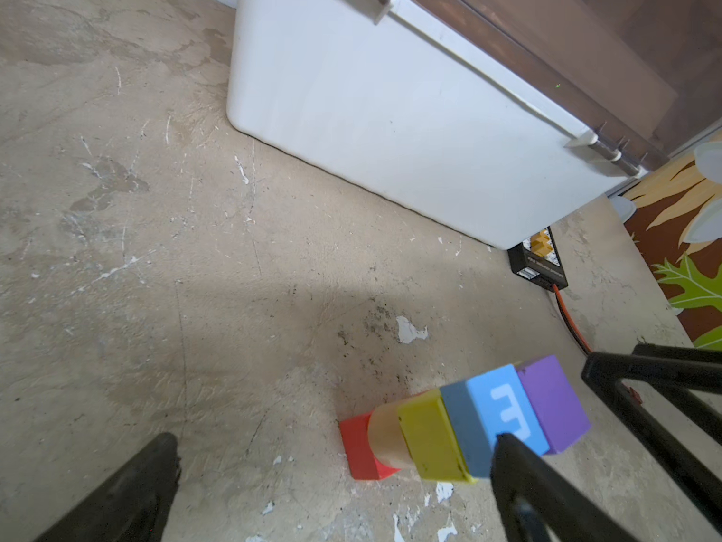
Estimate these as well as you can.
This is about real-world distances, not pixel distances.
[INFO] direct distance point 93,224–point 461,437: 21.2 centimeters
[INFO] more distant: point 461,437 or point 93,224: point 93,224
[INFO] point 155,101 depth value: 22.9 centimeters
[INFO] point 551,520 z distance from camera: 7.4 centimeters
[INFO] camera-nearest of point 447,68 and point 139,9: point 447,68
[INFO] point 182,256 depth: 18.8 centimeters
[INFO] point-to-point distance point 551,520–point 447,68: 21.4 centimeters
